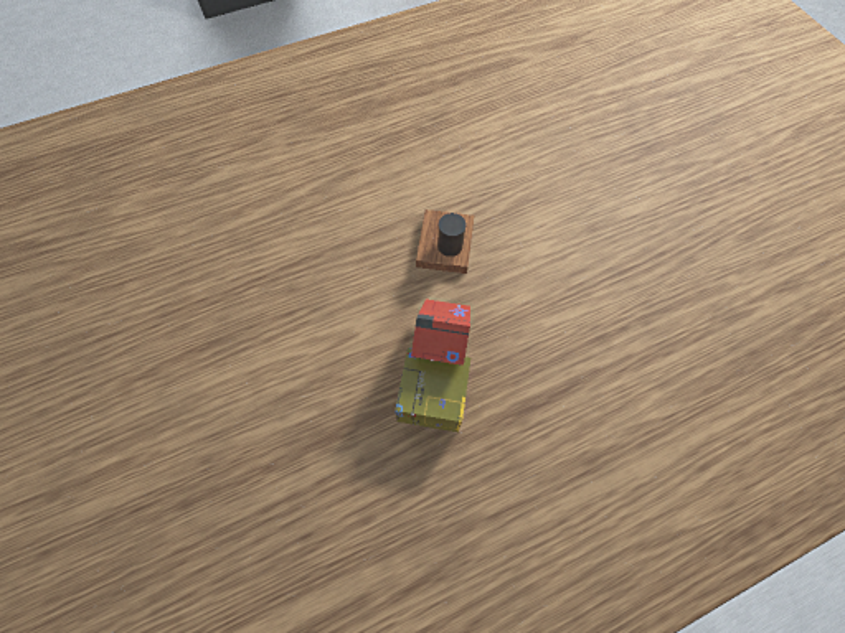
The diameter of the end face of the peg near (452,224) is 2.9 cm.
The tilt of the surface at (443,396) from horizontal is 0 deg.
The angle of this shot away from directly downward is 24 deg.
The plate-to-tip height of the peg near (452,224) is 4.2 cm.
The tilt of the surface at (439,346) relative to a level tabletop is 38 deg.
